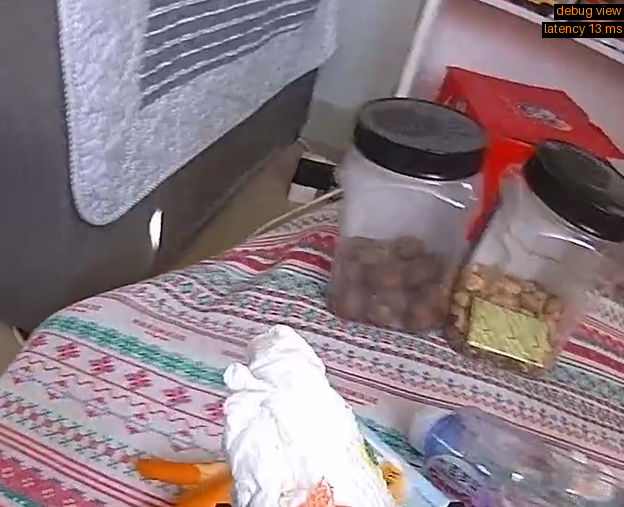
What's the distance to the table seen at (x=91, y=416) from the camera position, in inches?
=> 12.7
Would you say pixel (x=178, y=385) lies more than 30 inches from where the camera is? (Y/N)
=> N
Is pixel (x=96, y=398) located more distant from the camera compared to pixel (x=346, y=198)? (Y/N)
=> N
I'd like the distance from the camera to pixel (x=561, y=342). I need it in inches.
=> 16.4
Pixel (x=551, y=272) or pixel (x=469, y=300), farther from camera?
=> pixel (x=469, y=300)
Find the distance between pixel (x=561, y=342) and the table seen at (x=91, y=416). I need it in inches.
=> 13.6
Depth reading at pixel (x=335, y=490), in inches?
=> 4.1
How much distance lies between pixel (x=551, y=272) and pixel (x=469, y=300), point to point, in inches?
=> 3.1
